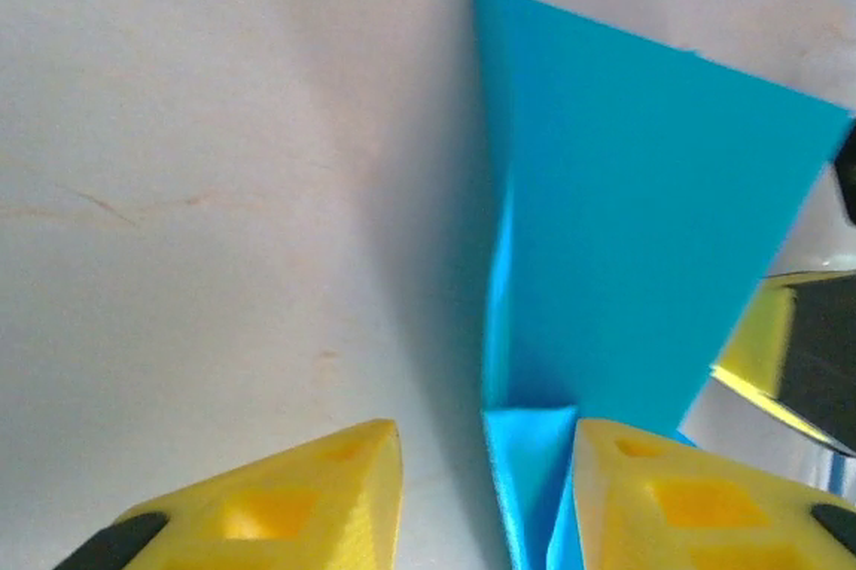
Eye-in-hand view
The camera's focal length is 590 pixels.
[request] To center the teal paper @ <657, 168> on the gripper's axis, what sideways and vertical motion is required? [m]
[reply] Right: 0.039 m; up: 0.028 m.
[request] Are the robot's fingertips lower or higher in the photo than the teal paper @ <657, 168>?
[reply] Lower.
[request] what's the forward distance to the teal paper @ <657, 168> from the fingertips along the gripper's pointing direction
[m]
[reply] About 0.056 m.
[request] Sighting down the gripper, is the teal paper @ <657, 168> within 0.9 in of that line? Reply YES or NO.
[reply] NO.
